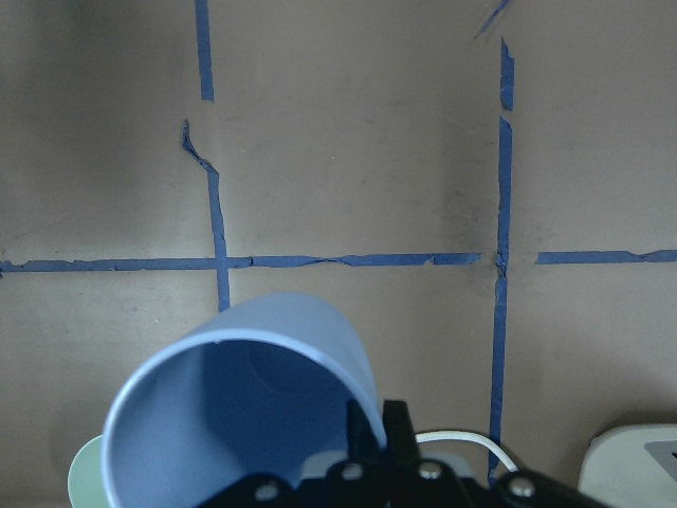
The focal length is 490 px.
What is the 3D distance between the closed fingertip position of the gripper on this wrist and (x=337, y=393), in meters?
0.066

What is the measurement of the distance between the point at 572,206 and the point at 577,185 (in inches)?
0.67

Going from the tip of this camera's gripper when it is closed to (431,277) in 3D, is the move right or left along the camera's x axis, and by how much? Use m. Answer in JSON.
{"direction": "right", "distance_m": 0.061}

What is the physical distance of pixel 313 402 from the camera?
22.6cm

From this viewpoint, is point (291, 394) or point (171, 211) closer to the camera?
point (291, 394)

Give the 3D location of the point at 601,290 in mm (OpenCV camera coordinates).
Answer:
(212, 33, 403)

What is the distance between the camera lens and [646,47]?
36.6 cm

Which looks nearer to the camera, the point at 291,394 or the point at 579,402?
the point at 291,394

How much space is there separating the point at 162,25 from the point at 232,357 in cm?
29.4

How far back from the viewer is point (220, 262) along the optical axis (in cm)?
41.8

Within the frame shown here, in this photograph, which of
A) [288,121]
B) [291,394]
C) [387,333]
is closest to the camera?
[291,394]

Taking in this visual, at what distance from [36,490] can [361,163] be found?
446 millimetres

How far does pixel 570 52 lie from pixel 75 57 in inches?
15.30

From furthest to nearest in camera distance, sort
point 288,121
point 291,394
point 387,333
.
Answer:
point 387,333 → point 288,121 → point 291,394

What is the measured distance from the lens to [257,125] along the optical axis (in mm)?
394

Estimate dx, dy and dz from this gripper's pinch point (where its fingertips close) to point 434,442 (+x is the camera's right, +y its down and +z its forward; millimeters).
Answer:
(69, 112, 279)

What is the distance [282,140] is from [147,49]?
12.8 cm

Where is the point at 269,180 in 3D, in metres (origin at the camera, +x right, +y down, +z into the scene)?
(-0.062, -0.058, 0.402)

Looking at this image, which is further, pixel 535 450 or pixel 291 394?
pixel 535 450

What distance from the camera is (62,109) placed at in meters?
0.400

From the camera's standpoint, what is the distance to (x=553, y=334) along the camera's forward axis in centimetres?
41.3

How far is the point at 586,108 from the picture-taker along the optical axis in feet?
1.235

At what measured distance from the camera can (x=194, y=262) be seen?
41.9cm

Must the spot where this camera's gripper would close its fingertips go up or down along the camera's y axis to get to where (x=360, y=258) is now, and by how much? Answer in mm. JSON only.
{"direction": "up", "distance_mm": 53}

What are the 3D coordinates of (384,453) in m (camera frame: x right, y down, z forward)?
(0.010, 0.052, 0.126)

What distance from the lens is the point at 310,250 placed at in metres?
0.411

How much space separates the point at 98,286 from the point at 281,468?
0.313 m
